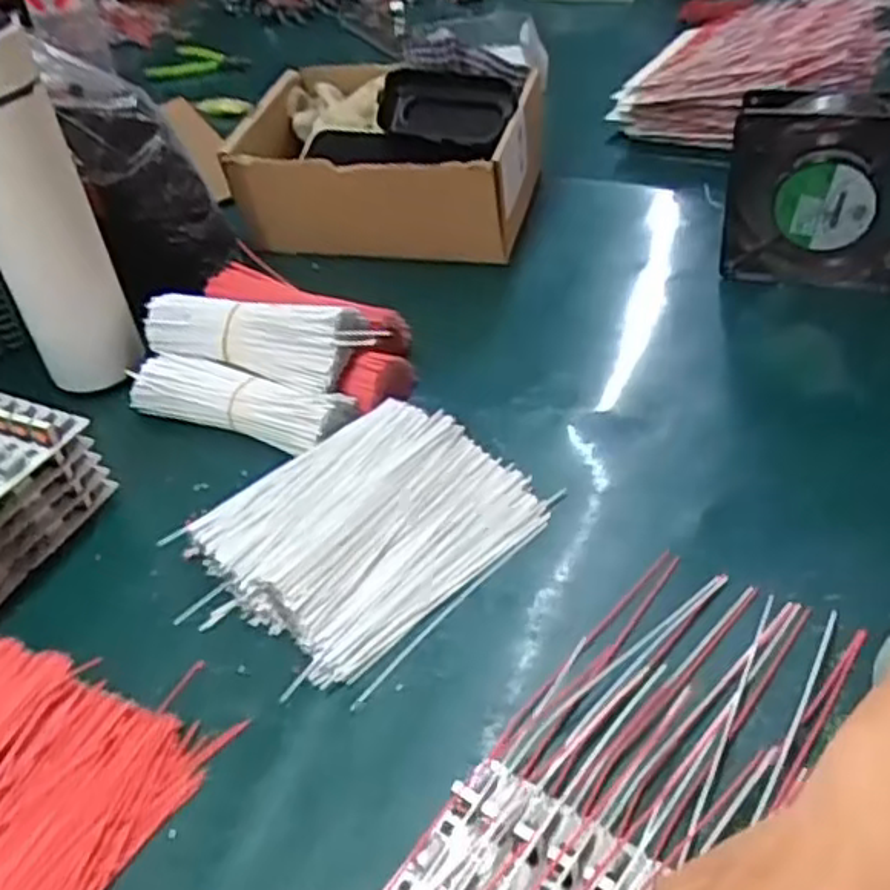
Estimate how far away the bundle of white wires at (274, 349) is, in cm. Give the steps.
Opposite edges: (146, 312), (373, 344)
Actual size ≈ 14.5 cm
Apparent size = √((373 - 146)² + (344 - 312)²) = 229 px
Focal length ≈ 900 px
Distance from the camera = focal length × actual size / apparent size = 900 × 14.5 / 229 = 57.0 cm
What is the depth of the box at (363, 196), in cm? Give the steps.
Opposite edges: (220, 155), (542, 169)
Actual size ≈ 25.9 cm
Apparent size = √((542 - 220)² + (169 - 155)²) = 322 px
Distance from the camera = focal length × actual size / apparent size = 900 × 25.9 / 322 = 72.4 cm
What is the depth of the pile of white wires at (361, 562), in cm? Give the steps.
Opposite edges: (199, 627), (485, 451)
Actual size ≈ 17.8 cm
Apparent size = √((485 - 199)² + (627 - 451)²) = 336 px
Distance from the camera = focal length × actual size / apparent size = 900 × 17.8 / 336 = 47.7 cm
